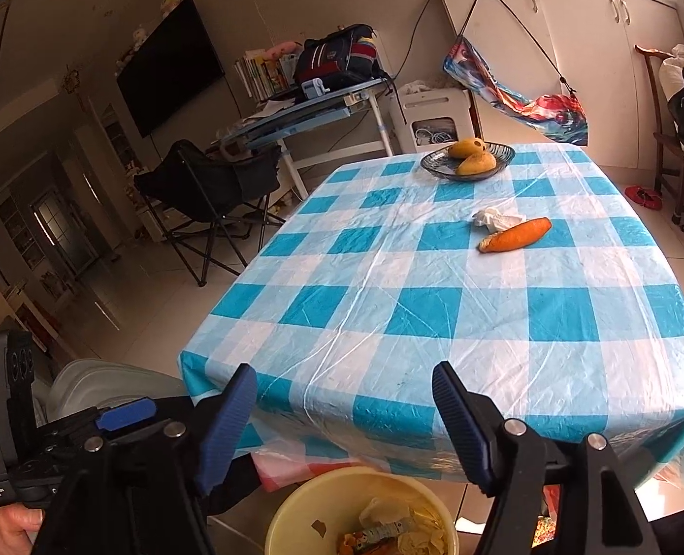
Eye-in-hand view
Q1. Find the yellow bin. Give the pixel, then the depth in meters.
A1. [296, 538], 0.278 meters

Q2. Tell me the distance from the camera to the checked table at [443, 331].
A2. 0.209 meters or so.

